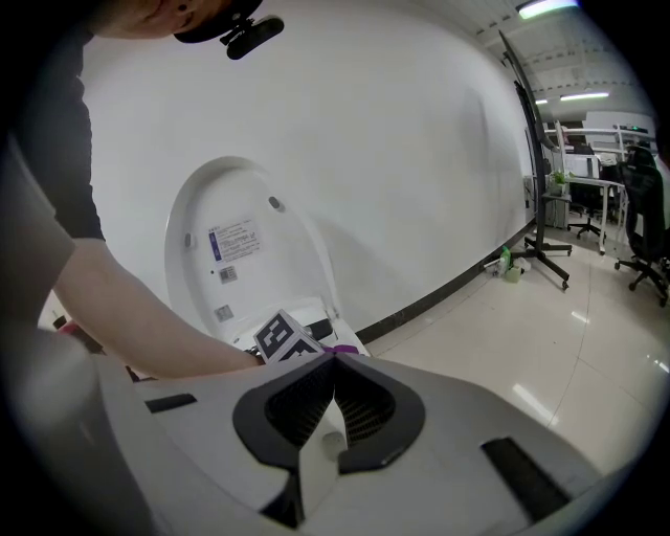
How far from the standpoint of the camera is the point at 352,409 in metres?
0.08

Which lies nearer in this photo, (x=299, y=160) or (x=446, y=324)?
(x=299, y=160)

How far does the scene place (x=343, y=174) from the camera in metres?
0.54

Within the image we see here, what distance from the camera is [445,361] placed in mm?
652

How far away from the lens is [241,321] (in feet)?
1.29

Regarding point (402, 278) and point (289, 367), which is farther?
point (402, 278)

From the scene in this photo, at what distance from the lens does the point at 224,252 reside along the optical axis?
37.6 cm

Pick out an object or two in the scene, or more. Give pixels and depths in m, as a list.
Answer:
- lid [246,246]: 0.393 m

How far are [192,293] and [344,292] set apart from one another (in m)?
0.49

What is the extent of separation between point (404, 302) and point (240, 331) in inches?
26.38

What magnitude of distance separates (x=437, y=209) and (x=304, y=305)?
0.79 metres

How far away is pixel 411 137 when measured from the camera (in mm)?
619

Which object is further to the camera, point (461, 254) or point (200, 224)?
point (461, 254)

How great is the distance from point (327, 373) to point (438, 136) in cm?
120.5

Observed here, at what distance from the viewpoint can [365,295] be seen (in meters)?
0.62

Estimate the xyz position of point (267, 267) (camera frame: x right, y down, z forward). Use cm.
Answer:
(-18.8, 0.1, 41.0)

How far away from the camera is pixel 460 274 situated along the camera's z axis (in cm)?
89.0

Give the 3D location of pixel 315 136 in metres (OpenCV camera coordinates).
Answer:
(-0.076, -0.478, 0.480)
